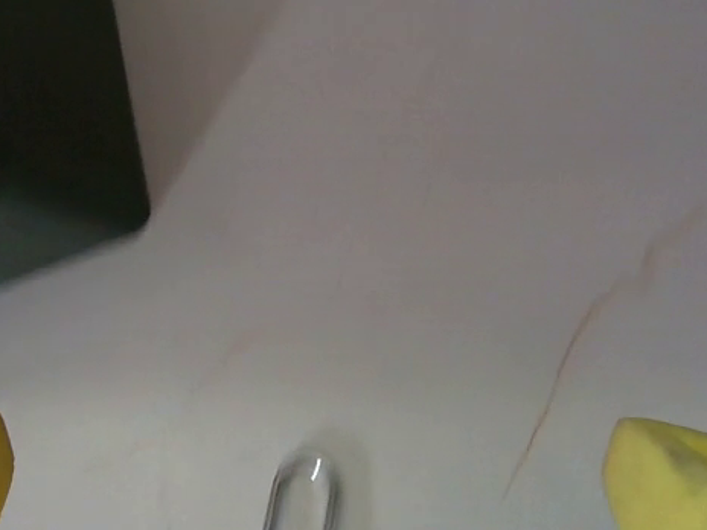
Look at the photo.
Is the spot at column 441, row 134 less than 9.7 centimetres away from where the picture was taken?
No
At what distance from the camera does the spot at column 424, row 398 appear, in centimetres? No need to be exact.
20 centimetres, roughly.
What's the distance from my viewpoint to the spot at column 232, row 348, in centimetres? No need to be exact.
It's about 22 centimetres away.
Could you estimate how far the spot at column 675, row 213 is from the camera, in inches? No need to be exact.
Roughly 8 inches from the viewpoint.
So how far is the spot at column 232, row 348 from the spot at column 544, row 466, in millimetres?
112 millimetres or so.
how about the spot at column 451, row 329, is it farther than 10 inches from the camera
No
